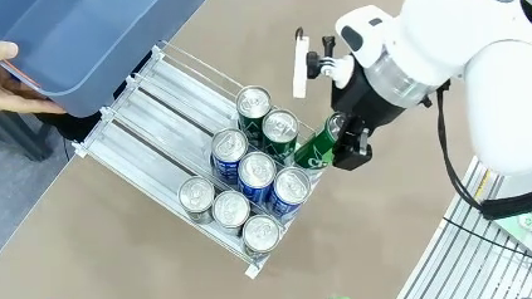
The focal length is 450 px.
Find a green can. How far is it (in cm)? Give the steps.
Pixel: (281, 125)
Edge pixels: (263, 136), (297, 136)
Apparent span = 297 - 263 = 34 px
Real span ~ 4.8 cm
Distance from the camera = focal length * real span / apparent span = 450 * 4.8 / 34 = 63.5 cm
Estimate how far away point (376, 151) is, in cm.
75.2
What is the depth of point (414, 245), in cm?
70.5
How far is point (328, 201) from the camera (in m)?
0.736
